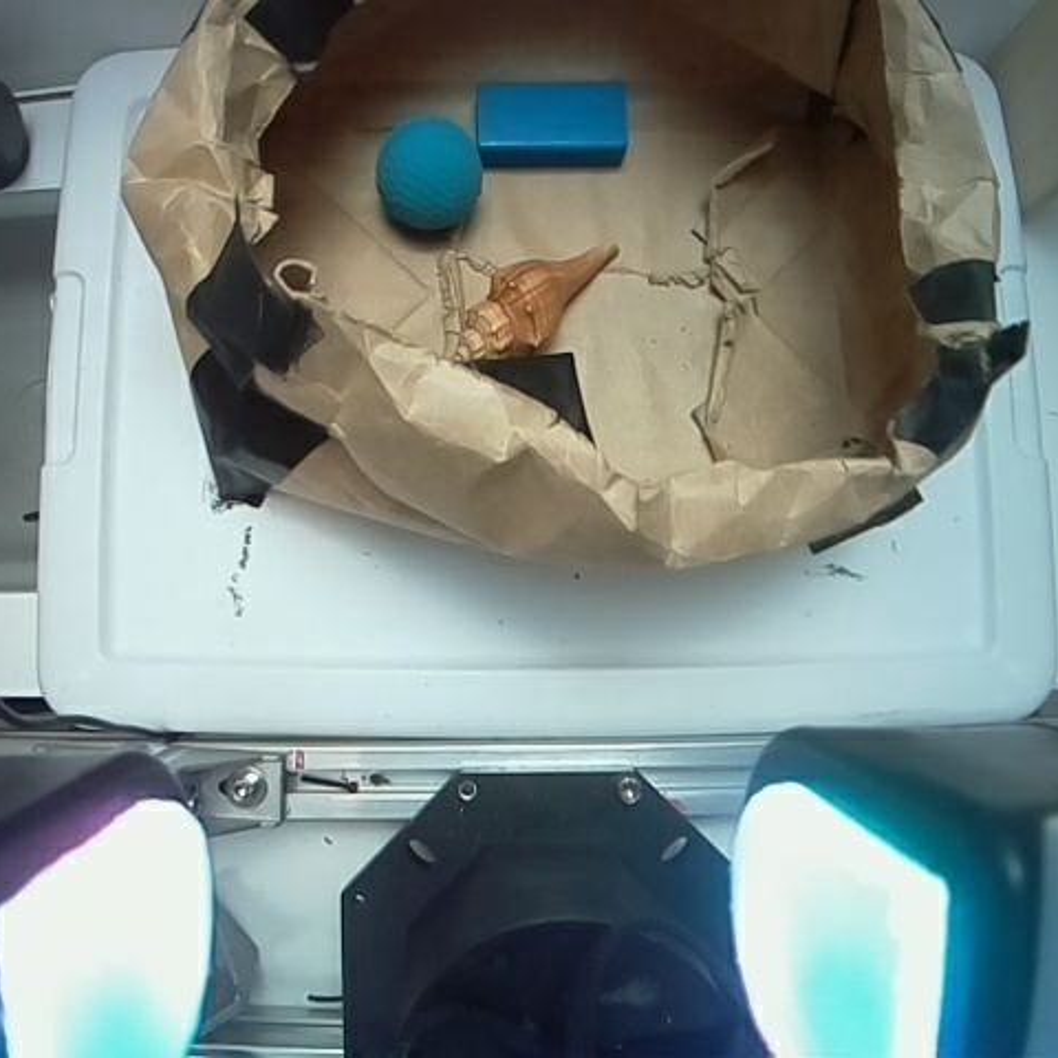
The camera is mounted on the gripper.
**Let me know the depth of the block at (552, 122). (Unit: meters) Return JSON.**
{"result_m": 0.317}

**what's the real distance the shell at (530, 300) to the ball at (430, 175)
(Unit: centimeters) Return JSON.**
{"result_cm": 6.7}

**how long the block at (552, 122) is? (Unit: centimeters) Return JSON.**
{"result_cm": 6.8}

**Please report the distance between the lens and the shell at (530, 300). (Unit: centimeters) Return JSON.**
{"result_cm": 30.2}

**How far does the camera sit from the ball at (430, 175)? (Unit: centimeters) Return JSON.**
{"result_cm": 29.9}

